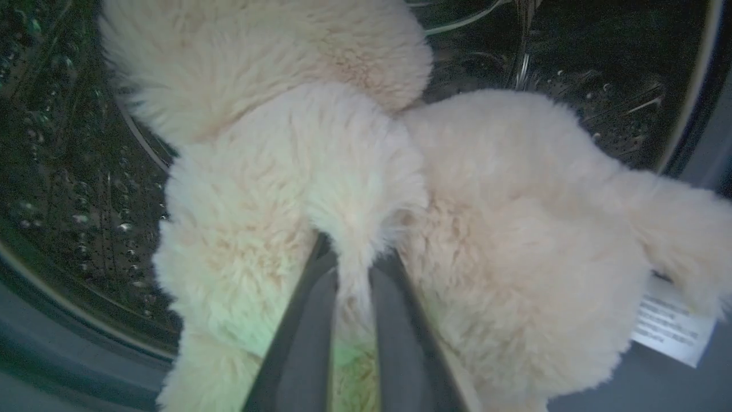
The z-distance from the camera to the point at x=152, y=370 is 138 mm.
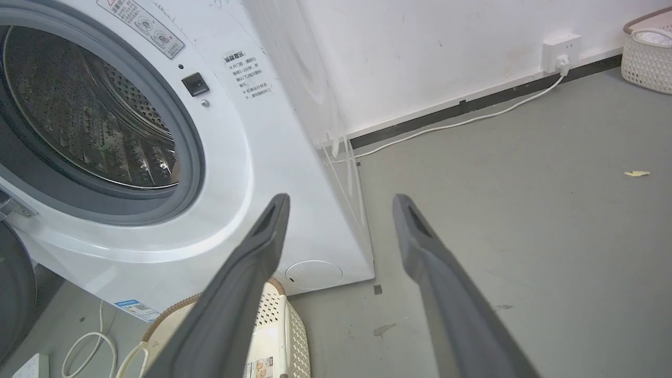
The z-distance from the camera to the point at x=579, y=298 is 409 mm.
